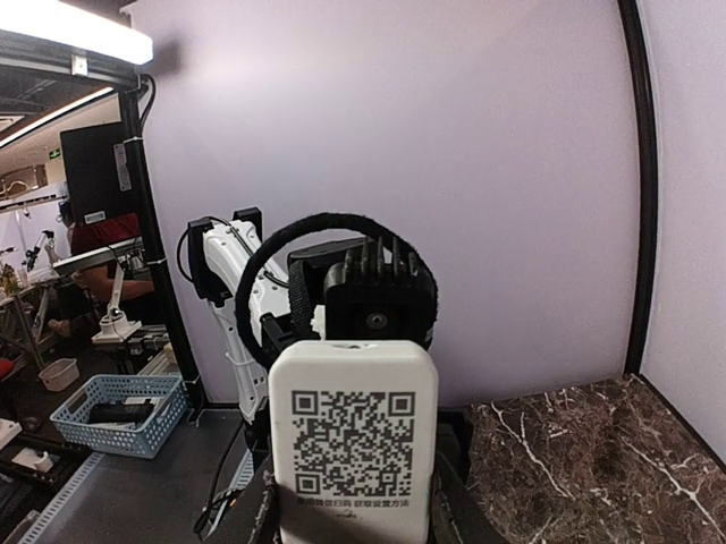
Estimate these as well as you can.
Q: Guess how far the surface at (524, 37) is from the lens.
A: approximately 57.4 centimetres
Q: Who's closer to the camera, the surface at (366, 113) or the surface at (477, 520)?
A: the surface at (477, 520)
Q: What distance separates the surface at (301, 70) from the camera?
A: approximately 62.3 centimetres
Q: Say the depth of the surface at (608, 130).
A: approximately 61.1 centimetres
